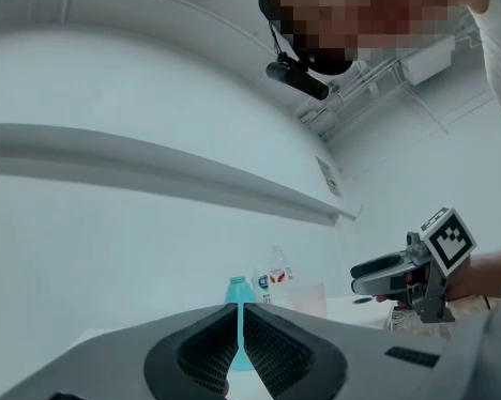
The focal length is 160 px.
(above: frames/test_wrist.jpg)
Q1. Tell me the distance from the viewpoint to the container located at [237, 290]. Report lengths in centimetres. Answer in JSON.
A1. {"result_cm": 22.2}

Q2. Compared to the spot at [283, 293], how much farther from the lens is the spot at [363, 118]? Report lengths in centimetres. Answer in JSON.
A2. {"result_cm": 215.4}

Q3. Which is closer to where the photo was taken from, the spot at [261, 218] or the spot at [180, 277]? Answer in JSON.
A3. {"result": "spot at [180, 277]"}

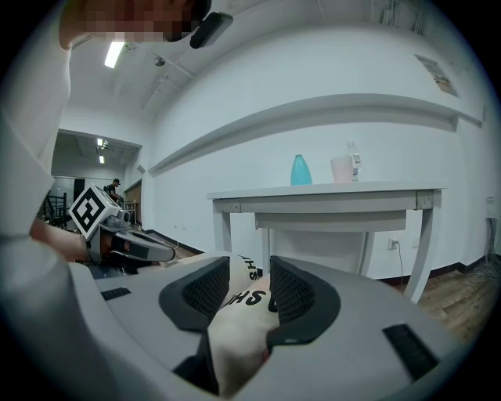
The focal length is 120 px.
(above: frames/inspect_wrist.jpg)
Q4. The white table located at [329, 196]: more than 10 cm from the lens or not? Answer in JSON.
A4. {"result": true}

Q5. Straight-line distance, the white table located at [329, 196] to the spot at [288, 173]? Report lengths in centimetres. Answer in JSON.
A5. {"result_cm": 69.4}

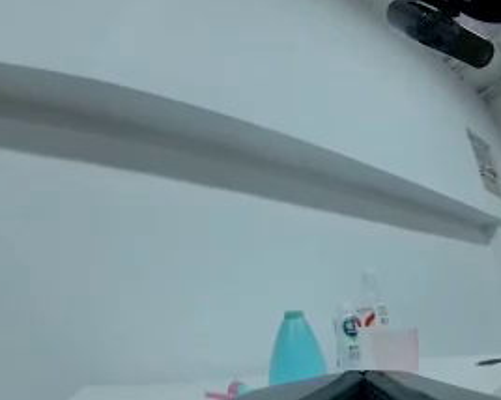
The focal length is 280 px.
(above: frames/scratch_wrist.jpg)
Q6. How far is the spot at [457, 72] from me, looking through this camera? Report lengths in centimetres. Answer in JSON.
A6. {"result_cm": 214.6}

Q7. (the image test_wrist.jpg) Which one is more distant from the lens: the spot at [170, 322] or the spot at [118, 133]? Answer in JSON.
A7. {"result": "spot at [118, 133]"}

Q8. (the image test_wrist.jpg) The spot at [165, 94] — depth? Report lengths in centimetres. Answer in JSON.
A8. {"result_cm": 85.3}

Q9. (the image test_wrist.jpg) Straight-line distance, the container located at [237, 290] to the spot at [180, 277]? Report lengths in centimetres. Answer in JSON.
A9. {"result_cm": 50.1}

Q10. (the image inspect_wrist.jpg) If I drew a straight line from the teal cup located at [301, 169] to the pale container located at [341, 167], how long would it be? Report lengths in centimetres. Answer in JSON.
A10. {"result_cm": 14.4}

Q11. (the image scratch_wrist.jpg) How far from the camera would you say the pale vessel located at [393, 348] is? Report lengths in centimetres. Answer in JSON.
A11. {"result_cm": 34.4}

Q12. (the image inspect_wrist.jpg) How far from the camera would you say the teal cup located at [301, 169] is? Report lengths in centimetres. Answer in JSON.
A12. {"result_cm": 41.5}

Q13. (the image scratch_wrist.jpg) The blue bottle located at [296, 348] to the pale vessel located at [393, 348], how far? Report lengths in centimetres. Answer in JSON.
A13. {"result_cm": 15.7}

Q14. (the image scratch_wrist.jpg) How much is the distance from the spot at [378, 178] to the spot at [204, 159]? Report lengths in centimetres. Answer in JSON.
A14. {"result_cm": 70.8}

